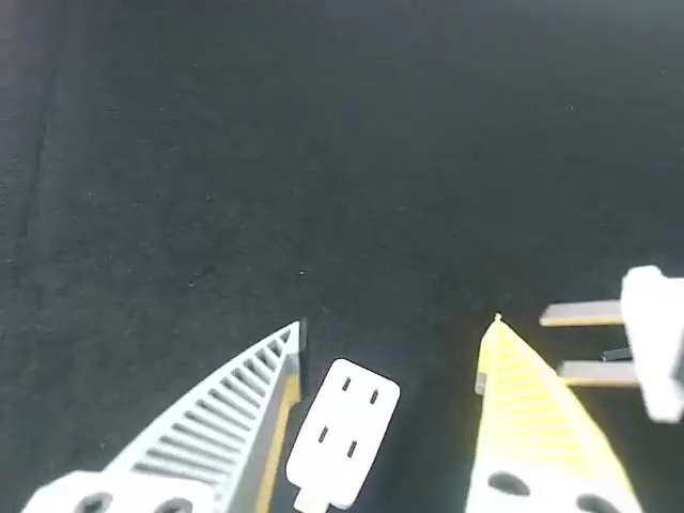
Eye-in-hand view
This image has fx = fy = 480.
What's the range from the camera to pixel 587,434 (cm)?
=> Around 8.6 cm.
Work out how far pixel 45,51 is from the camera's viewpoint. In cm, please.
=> Around 40.1 cm.
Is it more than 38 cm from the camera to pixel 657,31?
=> Yes.
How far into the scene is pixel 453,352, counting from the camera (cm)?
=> Around 25.5 cm.
